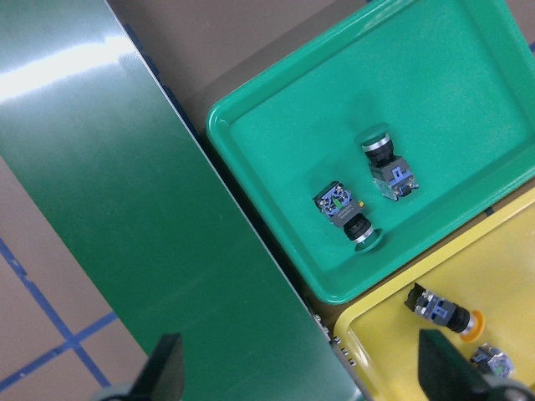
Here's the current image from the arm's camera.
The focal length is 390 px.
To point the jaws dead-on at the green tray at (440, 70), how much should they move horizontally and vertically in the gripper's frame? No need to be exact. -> right by 18 cm, up by 17 cm
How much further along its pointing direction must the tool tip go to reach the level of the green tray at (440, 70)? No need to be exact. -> approx. 30 cm
